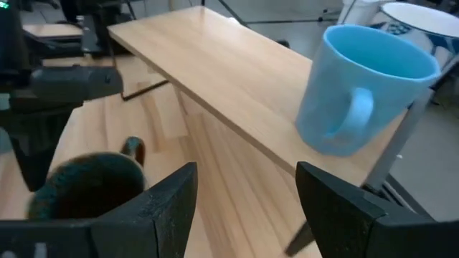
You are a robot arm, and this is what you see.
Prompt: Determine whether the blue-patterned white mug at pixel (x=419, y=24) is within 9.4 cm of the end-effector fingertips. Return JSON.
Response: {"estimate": false}

